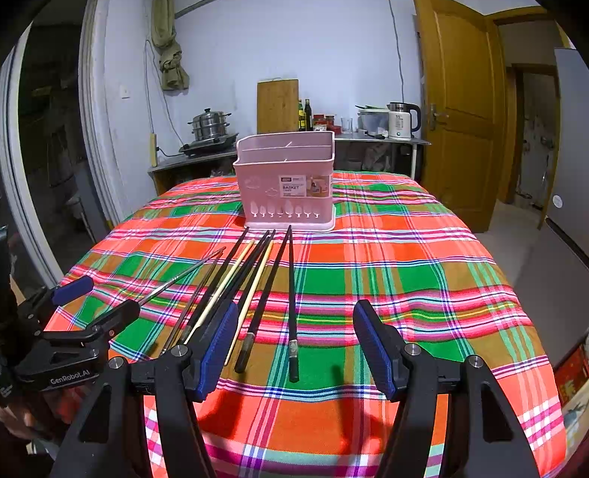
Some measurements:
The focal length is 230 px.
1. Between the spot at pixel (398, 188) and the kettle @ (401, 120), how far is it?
Somewhere around 96.5 cm.
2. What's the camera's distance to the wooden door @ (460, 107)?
Maybe 106.6 cm.
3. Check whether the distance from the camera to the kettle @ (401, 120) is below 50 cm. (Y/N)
N
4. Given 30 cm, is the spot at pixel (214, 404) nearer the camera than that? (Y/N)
Y
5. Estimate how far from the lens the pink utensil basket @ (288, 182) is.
Roughly 31.6 cm from the viewpoint.
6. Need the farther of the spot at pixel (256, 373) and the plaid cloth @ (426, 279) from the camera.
The plaid cloth @ (426, 279), it's more distant.
